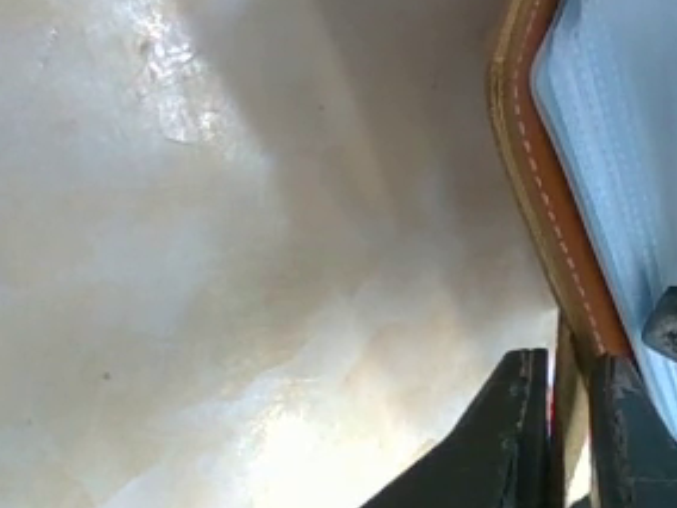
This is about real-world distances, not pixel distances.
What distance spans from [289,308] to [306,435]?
24 mm

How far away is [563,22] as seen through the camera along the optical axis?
13.2 centimetres

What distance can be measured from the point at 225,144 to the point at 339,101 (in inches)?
0.76

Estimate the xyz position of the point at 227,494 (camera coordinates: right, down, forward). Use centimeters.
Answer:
(-1.7, 3.9, 17.3)

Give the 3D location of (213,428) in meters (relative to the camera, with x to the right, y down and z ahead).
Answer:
(-0.018, 0.027, 0.167)

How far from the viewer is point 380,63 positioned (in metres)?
0.162

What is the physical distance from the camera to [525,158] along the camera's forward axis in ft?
0.427

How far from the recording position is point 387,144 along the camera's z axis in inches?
6.59

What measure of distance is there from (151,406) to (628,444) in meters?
0.080

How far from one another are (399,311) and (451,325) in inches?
0.54

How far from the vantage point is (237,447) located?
0.171m

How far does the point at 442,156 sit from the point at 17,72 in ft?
0.225

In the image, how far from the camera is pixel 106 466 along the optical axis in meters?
0.159

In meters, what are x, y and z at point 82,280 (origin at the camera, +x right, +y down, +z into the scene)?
(-0.033, 0.003, 0.147)

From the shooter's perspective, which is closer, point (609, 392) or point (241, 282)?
point (609, 392)

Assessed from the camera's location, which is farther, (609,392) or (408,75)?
(408,75)

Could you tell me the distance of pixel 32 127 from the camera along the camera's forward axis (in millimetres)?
137

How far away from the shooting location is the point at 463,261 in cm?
18.5

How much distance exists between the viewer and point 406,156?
0.170 m

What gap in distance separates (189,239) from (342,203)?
2.5 cm
